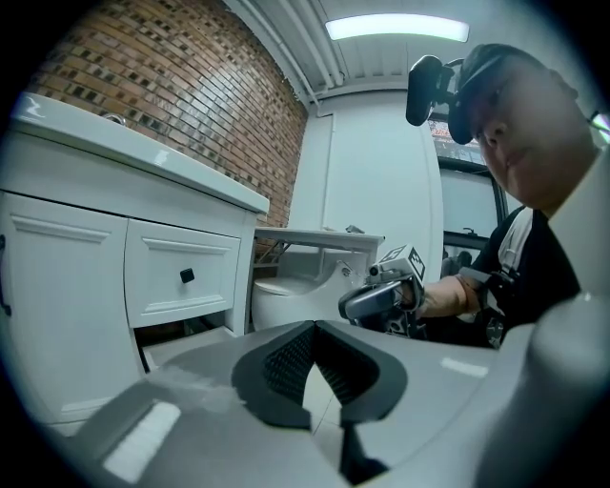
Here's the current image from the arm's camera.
[request] Looking at this photo, is the spot at pixel column 356, row 148 or the spot at pixel column 204, row 280 farther from where the picture was taken?
[reply] spot at pixel column 356, row 148
[request] the camera and the spot at pixel column 354, row 212 less than 2m apart? (Y/N)
[reply] Y.
[request] Please tell me the depth of the spot at pixel column 286, row 180 as seen from the camera. [m] Just the number.
[reply] 1.41
[request] Work out whether the spot at pixel column 377, row 161 or the spot at pixel column 430, row 272 is the more distant one.
[reply] spot at pixel column 377, row 161
[request] How far into the scene is the spot at pixel column 312, row 262, counting from the camera, in m? Just the number.
[reply] 1.24
[request] Q: distance between the spot at pixel column 430, row 272 and the spot at pixel column 377, row 161, in m? Just the number.
[reply] 1.08
